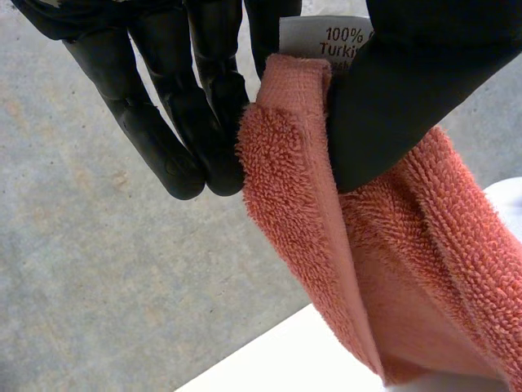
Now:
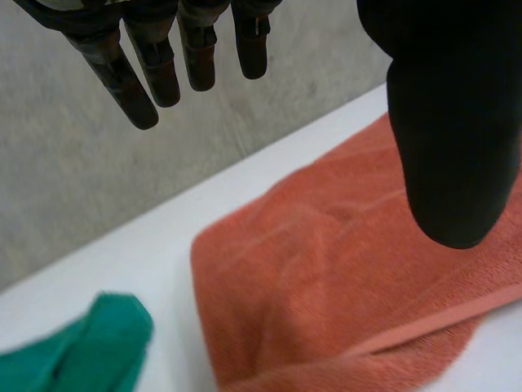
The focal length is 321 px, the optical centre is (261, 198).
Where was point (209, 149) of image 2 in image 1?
[278, 295]
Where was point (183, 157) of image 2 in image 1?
[254, 305]
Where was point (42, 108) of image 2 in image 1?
[137, 270]
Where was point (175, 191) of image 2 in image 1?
[247, 339]
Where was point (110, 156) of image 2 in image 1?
[189, 308]
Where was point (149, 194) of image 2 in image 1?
[222, 344]
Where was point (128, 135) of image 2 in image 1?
[206, 288]
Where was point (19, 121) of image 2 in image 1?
[117, 283]
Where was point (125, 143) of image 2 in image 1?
[203, 295]
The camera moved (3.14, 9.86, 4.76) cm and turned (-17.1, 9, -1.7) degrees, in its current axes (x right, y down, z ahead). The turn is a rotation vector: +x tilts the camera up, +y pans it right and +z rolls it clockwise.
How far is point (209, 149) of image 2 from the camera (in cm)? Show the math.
Same point in image 1: (278, 295)
Lens distortion: small
With the camera's turn undone = (278, 295) rotated by (17.1, -9, 1.7) degrees = (226, 196)
Shift in y = 196 - 149 = 47 px
Pixels from centre = 196 - 198 = -2 px
Depth = (focal length · move down - pixels from centre · move ahead) / shift = (321 · 9.86 - (-2) · 4.76) / 47 = (3165.06 - (-9.52)) / 47 = 3174.58 / 47 = 67.5 cm
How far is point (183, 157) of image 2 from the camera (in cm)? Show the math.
Same point in image 1: (254, 305)
Lens distortion: small
With the camera's turn undone = (254, 305) rotated by (17.1, -9, 1.7) degrees = (203, 205)
Shift in y = 205 - 157 = 48 px
Pixels from centre = 205 - 198 = 7 px
Depth = (focal length · move down - pixels from centre · move ahead) / shift = (321 · 9.86 - 7 · 4.76) / 48 = (3165.06 - 33.32) / 48 = 3131.74 / 48 = 65.2 cm
